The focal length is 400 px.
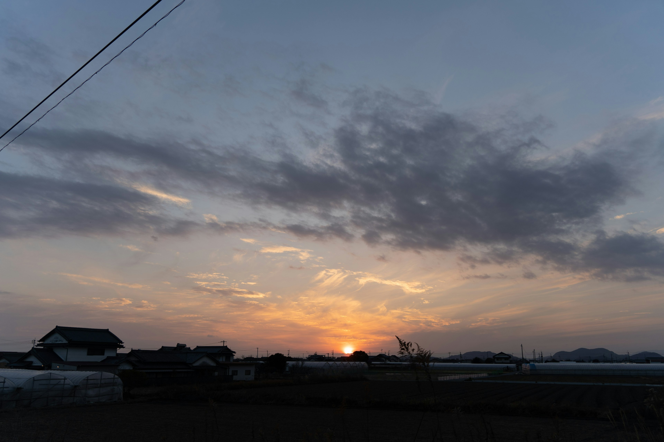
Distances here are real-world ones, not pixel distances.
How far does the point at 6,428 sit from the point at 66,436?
13.8 feet

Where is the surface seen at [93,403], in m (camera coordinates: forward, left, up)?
(31.31, 18.85, -14.47)

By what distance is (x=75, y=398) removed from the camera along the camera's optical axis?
30.5 metres

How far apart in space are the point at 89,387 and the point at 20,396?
15.4 ft

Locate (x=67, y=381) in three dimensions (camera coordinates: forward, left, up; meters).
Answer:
(30.66, 20.44, -12.45)

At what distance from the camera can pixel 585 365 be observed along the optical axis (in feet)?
258

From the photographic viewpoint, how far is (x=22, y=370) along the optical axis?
31.4 meters

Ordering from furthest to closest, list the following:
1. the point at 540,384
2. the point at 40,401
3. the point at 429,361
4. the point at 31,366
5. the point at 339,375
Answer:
the point at 339,375, the point at 540,384, the point at 31,366, the point at 40,401, the point at 429,361

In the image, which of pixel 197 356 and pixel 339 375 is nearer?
pixel 197 356

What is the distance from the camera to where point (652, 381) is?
59.2m

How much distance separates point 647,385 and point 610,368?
33.5 m

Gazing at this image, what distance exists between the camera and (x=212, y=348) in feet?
242

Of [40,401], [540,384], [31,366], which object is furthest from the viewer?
[540,384]

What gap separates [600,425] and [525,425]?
13.8 ft

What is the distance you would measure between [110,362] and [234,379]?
701 inches

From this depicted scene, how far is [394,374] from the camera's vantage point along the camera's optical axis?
7812cm

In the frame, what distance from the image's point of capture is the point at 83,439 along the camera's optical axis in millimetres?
17219

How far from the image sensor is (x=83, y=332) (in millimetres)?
50938

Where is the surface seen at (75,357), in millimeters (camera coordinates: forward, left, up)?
(47750, 30960, -16496)

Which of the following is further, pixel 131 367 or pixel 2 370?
pixel 131 367

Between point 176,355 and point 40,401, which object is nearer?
point 40,401

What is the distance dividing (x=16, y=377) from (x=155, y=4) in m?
32.8

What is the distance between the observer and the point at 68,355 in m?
47.2
